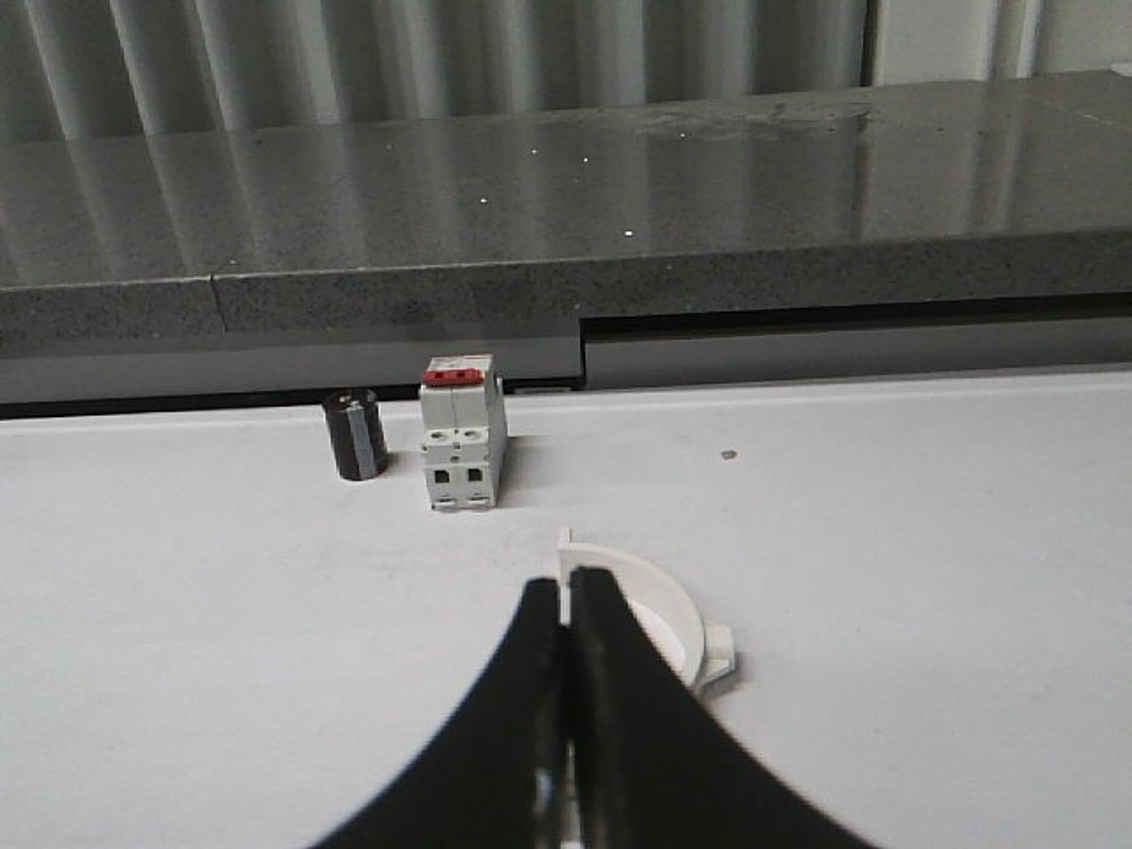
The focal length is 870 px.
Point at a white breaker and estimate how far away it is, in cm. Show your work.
Position in the image: (462, 390)
Edges: (461, 356), (466, 506)
Size in pixels = √((466 - 461)² + (506 - 356)²) = 150 px
Actual size ≈ 8.1 cm
Distance = focal length · actual size / size in pixels = 870 · 8.1 / 150 = 47.0 cm
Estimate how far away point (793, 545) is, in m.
0.420
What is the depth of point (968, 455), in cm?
47.8
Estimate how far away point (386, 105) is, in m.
1.107
